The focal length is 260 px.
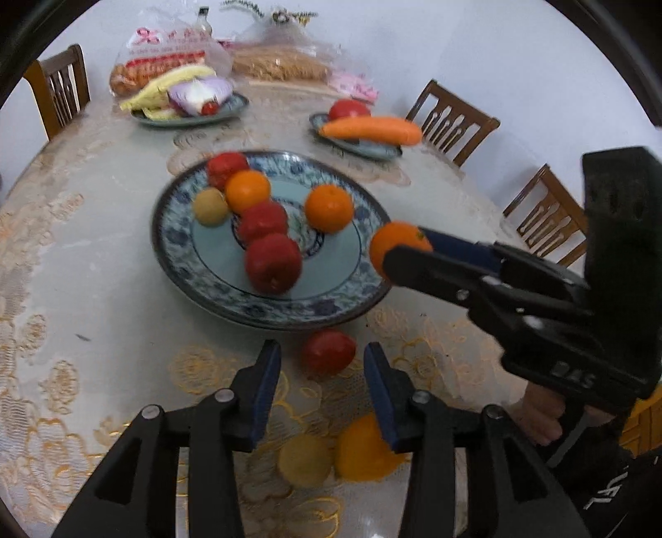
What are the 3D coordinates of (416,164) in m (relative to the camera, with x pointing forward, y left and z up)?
(0.369, -0.162, 0.198)

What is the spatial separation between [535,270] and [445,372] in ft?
0.300

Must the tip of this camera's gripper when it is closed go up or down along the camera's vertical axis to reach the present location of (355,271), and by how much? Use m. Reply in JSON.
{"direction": "up", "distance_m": 0.043}

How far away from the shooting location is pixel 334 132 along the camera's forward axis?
261 millimetres

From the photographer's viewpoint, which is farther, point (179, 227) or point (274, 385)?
point (179, 227)

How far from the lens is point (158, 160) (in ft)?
0.628

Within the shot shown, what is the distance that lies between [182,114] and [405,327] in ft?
1.105

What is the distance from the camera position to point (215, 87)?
22.8 cm

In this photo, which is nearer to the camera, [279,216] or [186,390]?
[186,390]

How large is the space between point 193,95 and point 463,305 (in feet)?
1.108

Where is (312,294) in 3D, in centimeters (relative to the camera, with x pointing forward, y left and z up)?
(15.0, 0.4, -0.7)

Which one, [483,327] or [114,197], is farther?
[114,197]

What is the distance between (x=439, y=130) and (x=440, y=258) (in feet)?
3.901

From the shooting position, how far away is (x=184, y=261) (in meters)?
0.129

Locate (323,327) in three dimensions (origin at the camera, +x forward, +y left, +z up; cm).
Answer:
(12.8, -0.2, -2.3)

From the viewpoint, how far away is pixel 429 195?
1.008 feet

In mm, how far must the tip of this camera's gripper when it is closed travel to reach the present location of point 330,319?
17

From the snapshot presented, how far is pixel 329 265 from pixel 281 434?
10.9cm

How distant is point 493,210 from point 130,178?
0.557m

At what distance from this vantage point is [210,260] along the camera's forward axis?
0.142 meters

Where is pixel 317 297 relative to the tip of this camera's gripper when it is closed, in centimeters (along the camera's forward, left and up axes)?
(1.9, 0.1, 2.6)

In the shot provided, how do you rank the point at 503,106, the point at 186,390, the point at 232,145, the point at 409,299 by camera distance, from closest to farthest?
the point at 186,390 → the point at 409,299 → the point at 232,145 → the point at 503,106

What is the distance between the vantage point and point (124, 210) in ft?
0.489

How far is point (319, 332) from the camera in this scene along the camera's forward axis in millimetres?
130

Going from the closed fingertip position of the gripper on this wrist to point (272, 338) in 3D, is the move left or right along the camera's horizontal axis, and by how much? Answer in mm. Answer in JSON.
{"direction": "left", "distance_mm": 26}

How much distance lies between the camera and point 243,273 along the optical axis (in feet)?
0.475

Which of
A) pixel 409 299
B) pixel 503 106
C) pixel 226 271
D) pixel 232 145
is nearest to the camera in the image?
pixel 226 271
